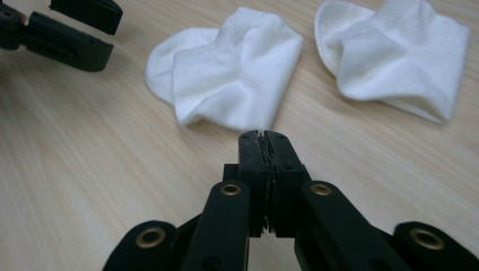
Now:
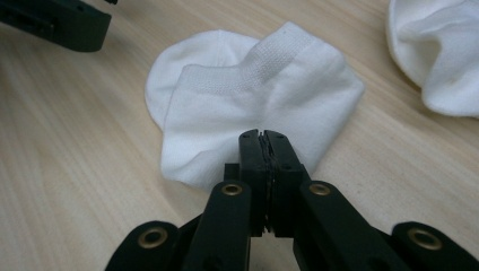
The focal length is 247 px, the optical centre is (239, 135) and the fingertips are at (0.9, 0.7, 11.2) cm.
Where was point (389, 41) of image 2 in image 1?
[317, 46]
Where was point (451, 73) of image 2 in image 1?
[356, 68]
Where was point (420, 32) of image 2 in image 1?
[337, 39]
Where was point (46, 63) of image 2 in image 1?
[47, 77]
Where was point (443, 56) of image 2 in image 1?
[346, 55]
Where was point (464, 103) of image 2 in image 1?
[371, 90]
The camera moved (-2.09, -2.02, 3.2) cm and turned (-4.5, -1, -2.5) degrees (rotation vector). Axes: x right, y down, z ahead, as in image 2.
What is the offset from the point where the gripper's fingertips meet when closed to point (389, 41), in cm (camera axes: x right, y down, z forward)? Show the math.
In image 1: (317, 46)
Lens distortion: small
Corrected for the turn = (317, 46) rotated by (4.5, 1, 2.5) degrees = (329, 27)
Shift in x = 329 - 389 = -60 px
Pixels from centre = 329 - 239 = 90 px
Depth = (focal length · move right - pixels from centre · move ahead) / shift = (247 · (-2.09) - 90 · 3.2) / (-60) = (-516.23 - 288) / (-60) = -804.23 / (-60) = 13.4 cm
Right of the camera ≈ 8.3 cm
Down from the camera ≈ -5.2 cm
From the fingertips = (right, down, depth) - fingertips = (8.3, -5.2, 13.4) - (0.9, 0.7, 11.2) = (7.4, -5.9, 2.2) cm
Is that point where the fingertips would close? no
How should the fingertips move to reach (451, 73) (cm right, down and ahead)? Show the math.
In image 1: (356, 68)
Lens distortion: small
Corrected for the turn = (356, 68) rotated by (4.5, 1, 2.5) degrees = (368, 51)
Shift in x = 368 - 451 = -83 px
Pixels from centre = 368 - 239 = 129 px
Depth = (focal length · move right - pixels from centre · move ahead) / shift = (247 · (-2.09) - 129 · 3.2) / (-83) = (-516.23 - 412.8) / (-83) = -929.03 / (-83) = 11.2 cm
Right of the camera ≈ 9.8 cm
Down from the camera ≈ -2.8 cm
From the fingertips = (right, down, depth) - fingertips = (9.8, -2.8, 11.2) - (0.9, 0.7, 11.2) = (8.9, -3.5, 0.0) cm
Is that point where the fingertips would close? no
